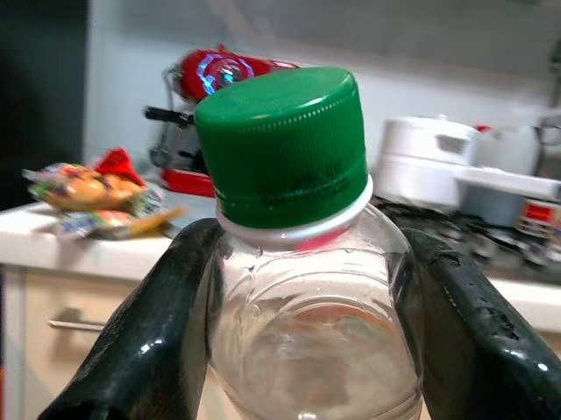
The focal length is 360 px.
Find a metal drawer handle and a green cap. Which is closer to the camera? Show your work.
Metal drawer handle: pixel (68, 319), depth ≈ 35.9 cm
Green cap: pixel (281, 135), depth ≈ 5.7 cm
Comparison: 5.7 < 35.9
Closer: green cap
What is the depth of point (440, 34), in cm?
84.9
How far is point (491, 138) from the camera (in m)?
0.746
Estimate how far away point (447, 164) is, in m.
0.672
